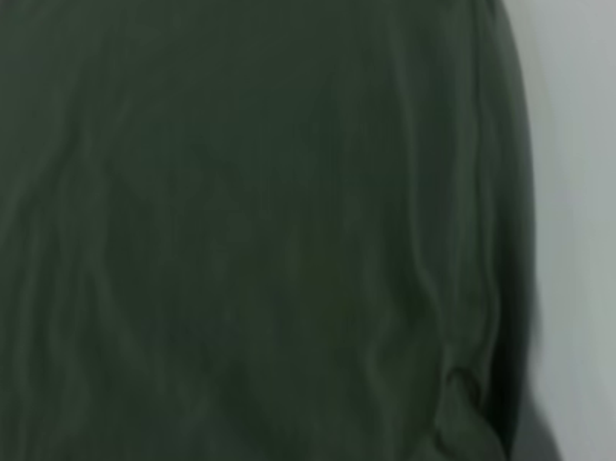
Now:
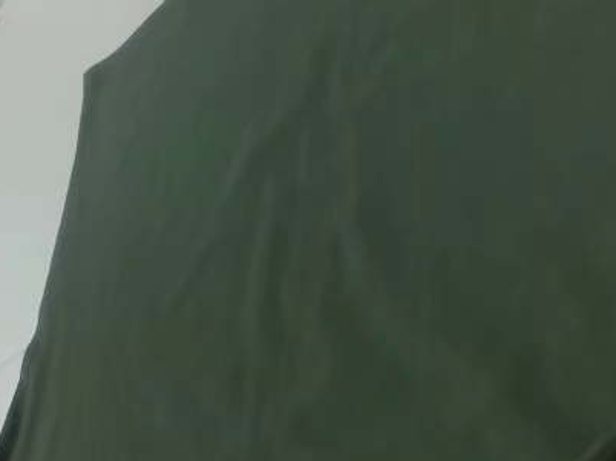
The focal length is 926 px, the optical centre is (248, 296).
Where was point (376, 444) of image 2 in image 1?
out of view
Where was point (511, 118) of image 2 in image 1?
[220, 149]
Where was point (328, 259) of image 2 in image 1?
[84, 293]
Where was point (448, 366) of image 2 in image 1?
[177, 379]
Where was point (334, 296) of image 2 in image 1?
[89, 327]
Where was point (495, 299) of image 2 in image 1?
[211, 313]
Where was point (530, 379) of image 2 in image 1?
[237, 380]
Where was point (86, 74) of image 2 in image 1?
out of view
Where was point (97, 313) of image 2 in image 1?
out of view
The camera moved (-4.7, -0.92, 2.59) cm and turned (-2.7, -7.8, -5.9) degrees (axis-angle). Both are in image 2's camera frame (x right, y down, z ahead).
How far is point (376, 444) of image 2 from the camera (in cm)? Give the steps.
Same point in image 1: out of view, so can't triangulate
Depth ≈ 31.2 cm
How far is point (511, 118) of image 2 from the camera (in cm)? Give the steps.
Same point in image 1: (220, 149)
Lens distortion: small
Corrected for the turn = (220, 149) rotated by (2.7, 7.8, 5.9) degrees = (364, 107)
Parallax in x = 364 - 511 = -147 px
Pixels from centre = 364 - 248 = 116 px
Depth = (focal length × move right - pixels from centre × move ahead) / parallax = (926 × (-4.7) - 116 × 2.59) / (-147) = (-4352.2 - 300.44) / (-147) = -4652.64 / (-147) = 31.7 cm
